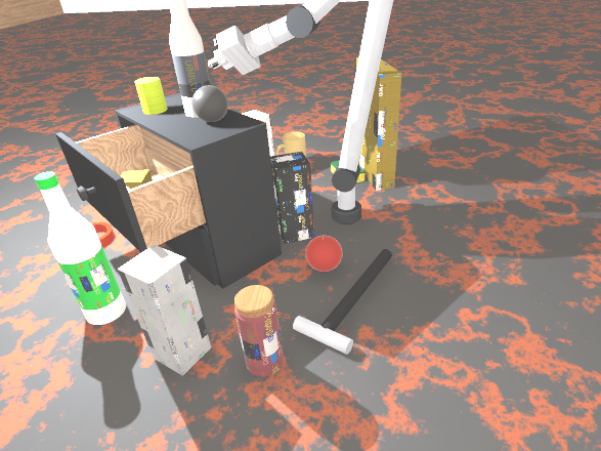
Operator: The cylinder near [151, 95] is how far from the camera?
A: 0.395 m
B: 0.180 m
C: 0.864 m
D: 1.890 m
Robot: C: 0.864 m
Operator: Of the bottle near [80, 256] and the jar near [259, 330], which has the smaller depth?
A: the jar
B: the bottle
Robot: A: the jar
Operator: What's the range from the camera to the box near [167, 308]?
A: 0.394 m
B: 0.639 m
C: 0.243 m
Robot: B: 0.639 m
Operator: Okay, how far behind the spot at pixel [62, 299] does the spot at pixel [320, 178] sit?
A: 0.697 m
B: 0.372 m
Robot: B: 0.372 m
